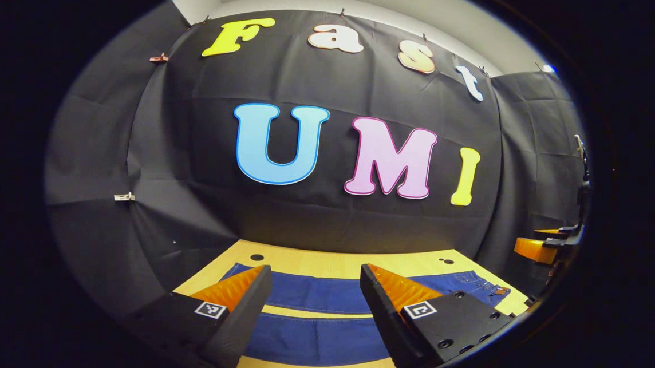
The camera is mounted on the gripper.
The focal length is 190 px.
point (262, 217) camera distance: 67 centimeters.
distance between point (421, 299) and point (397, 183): 63 centimeters.
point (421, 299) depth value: 8 centimeters.
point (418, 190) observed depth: 68 centimeters.
